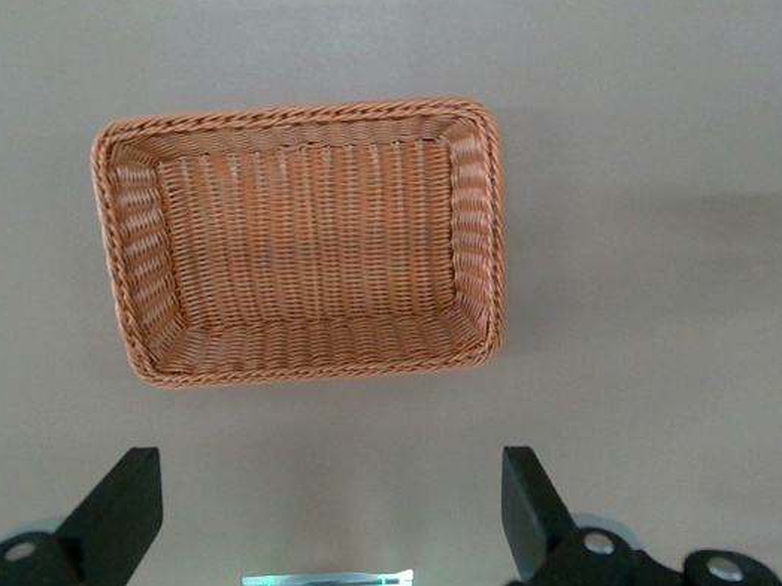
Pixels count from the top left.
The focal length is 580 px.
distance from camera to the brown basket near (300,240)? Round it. ~56 centimeters
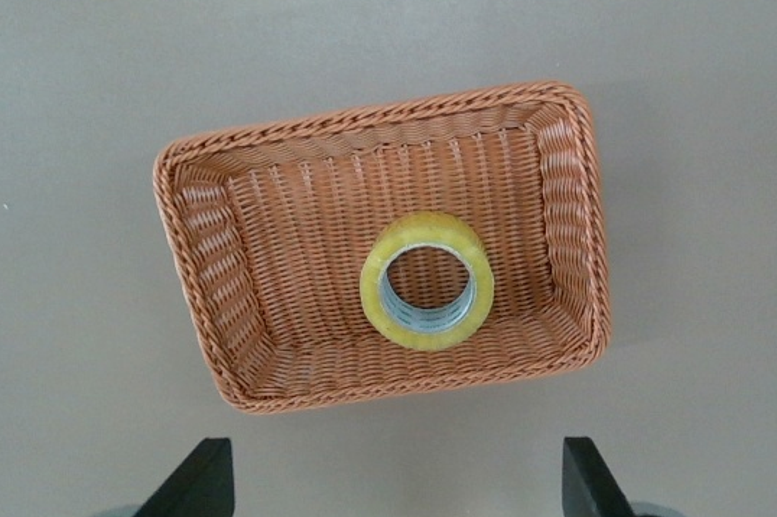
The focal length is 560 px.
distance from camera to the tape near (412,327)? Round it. ~48 centimeters
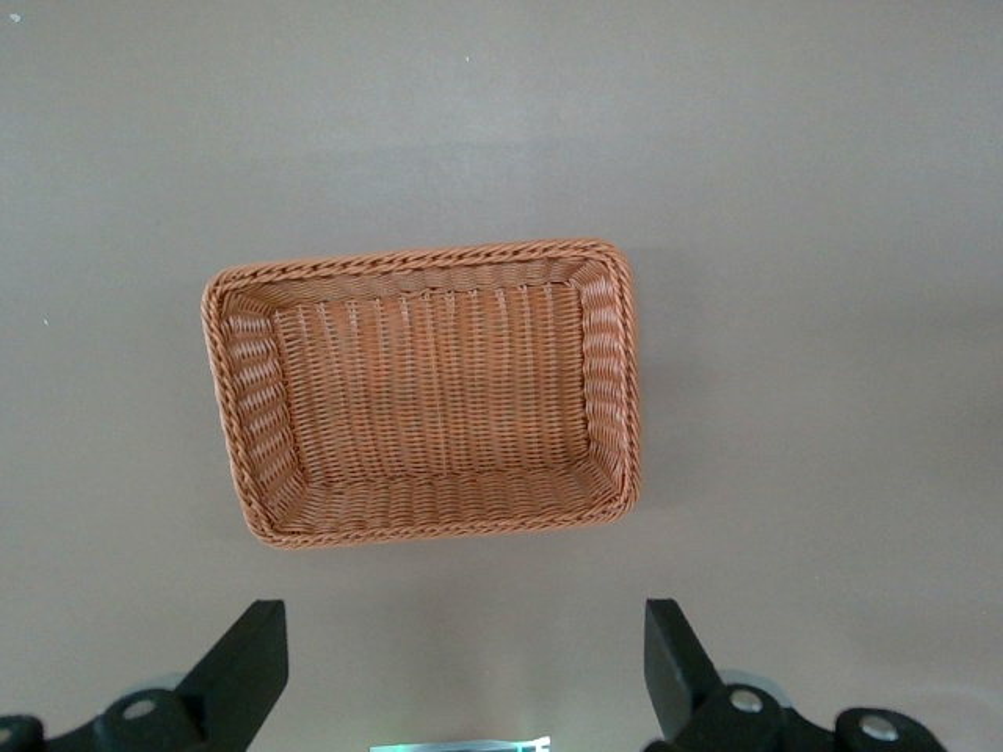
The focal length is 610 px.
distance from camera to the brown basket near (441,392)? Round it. ~56 centimeters
